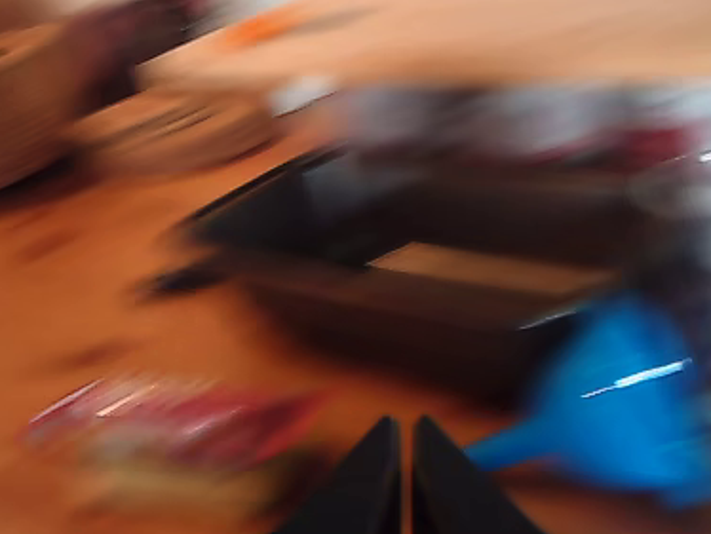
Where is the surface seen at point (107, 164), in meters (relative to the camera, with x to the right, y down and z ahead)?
(-0.261, -0.109, 0.923)

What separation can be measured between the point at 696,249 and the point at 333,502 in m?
0.261

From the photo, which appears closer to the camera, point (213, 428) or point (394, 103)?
point (213, 428)

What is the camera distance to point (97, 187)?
0.876 m

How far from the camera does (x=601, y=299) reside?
1.188 ft

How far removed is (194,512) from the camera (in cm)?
38.6

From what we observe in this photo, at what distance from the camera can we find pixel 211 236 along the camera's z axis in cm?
54.0

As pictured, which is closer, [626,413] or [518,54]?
[626,413]

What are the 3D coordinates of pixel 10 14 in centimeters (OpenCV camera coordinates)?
(-47.6, -35.0, 121.8)

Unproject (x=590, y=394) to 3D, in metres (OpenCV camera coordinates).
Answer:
(0.090, 0.049, 0.328)

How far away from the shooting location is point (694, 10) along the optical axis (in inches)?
18.53

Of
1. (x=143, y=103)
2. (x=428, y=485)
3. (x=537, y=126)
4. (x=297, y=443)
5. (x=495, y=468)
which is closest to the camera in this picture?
(x=428, y=485)

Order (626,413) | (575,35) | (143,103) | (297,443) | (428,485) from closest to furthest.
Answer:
(428,485) < (626,413) < (297,443) < (575,35) < (143,103)

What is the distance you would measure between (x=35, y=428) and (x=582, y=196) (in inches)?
13.22

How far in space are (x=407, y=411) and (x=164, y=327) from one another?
0.206 meters

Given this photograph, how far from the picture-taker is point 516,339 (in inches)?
14.48

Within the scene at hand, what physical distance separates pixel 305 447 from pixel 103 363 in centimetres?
18.0

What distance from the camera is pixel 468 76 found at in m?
0.490

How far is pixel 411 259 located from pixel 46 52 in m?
0.655

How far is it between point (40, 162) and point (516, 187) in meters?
0.644

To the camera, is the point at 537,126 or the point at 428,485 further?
the point at 537,126

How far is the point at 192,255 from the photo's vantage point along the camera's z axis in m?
0.503

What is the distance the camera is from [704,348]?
35.0 cm
